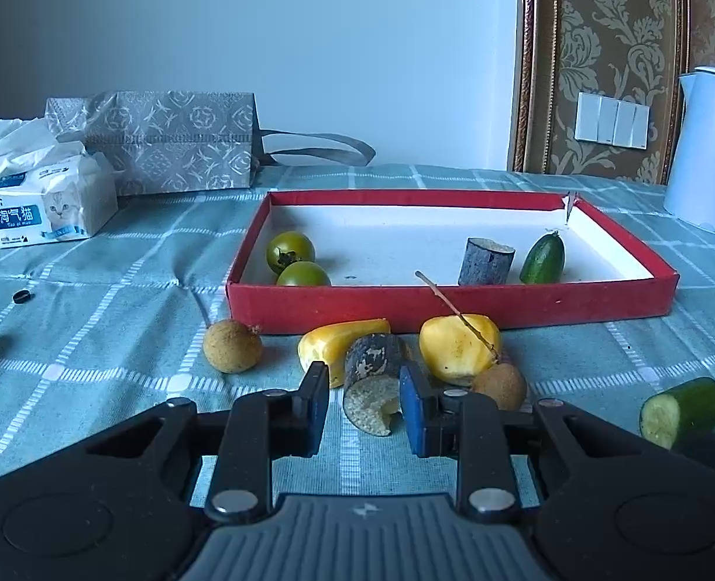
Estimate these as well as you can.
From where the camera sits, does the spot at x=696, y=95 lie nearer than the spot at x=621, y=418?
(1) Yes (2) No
2
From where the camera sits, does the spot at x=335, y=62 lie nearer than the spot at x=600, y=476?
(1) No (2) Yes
1
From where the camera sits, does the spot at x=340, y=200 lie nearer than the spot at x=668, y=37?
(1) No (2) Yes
2
